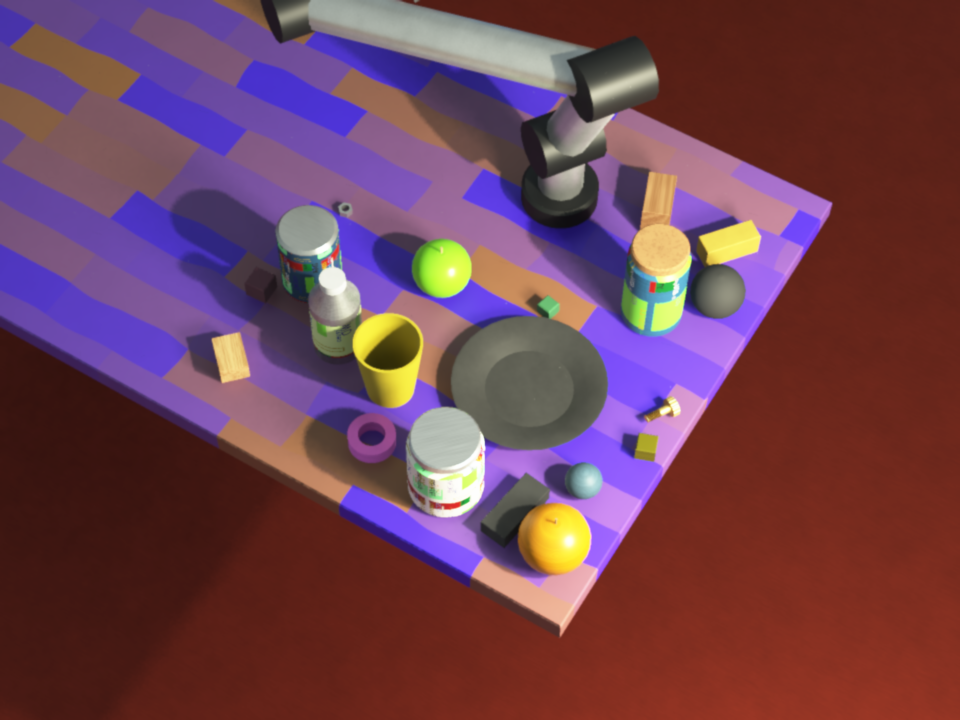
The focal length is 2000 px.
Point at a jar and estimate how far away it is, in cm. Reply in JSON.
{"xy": [655, 280], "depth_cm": 231.1}
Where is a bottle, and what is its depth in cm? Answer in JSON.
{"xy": [334, 316], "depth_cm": 230.8}
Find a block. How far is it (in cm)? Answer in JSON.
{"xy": [260, 285], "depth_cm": 241.8}
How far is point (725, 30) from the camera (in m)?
3.912
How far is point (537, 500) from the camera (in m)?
2.270
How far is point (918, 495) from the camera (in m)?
3.369
